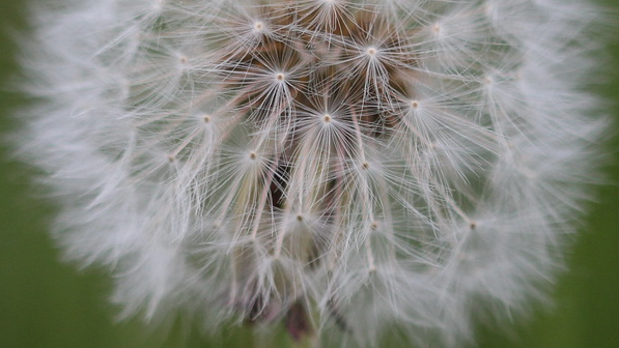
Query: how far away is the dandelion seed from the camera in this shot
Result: 6.4 cm
